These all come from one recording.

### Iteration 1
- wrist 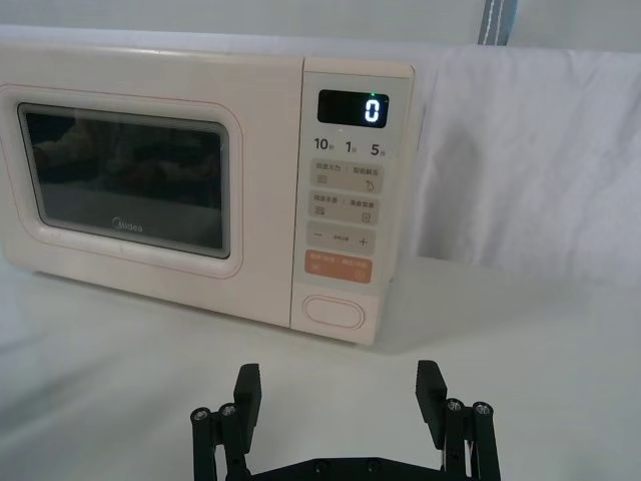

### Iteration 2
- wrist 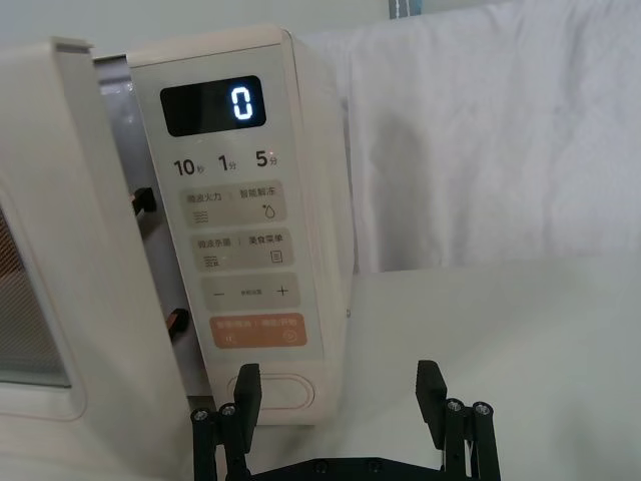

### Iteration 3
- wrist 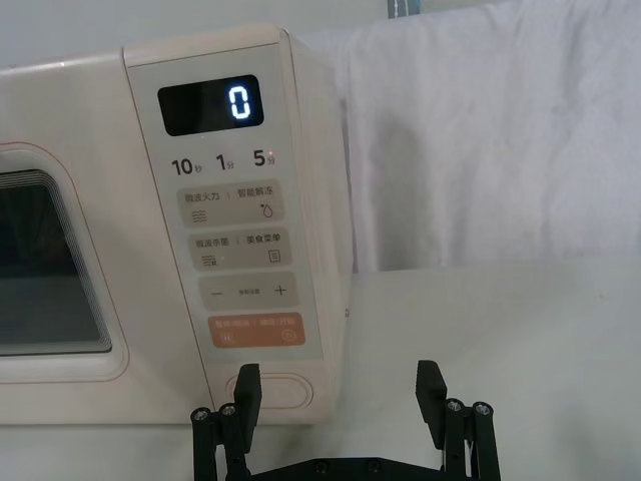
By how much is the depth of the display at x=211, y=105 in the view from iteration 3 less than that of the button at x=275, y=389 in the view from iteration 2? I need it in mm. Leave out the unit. 58
